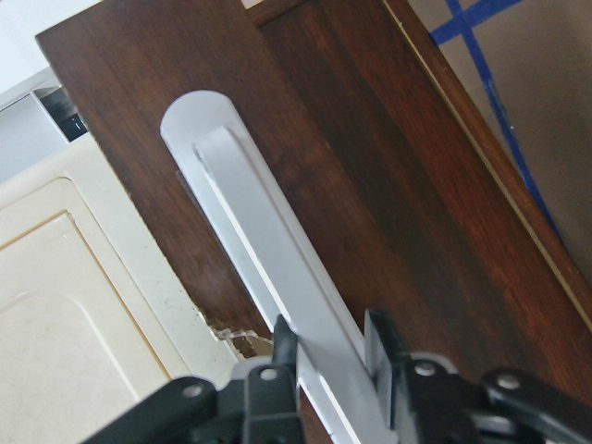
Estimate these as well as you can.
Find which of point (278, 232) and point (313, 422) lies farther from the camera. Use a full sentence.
For point (278, 232) versus point (313, 422), the deeper object is point (313, 422).
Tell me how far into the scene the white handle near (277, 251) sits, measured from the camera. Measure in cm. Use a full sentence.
The white handle near (277, 251) is at a depth of 13.0 centimeters.
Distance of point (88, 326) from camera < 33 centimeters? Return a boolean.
True
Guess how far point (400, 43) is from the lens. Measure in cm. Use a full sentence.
Point (400, 43) sits 26.9 centimeters from the camera.
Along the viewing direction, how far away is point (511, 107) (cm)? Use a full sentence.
The camera is separated from point (511, 107) by 24.5 centimeters.
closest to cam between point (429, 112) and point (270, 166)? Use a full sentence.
When point (429, 112) and point (270, 166) are compared by distance to the camera, the closer is point (270, 166).
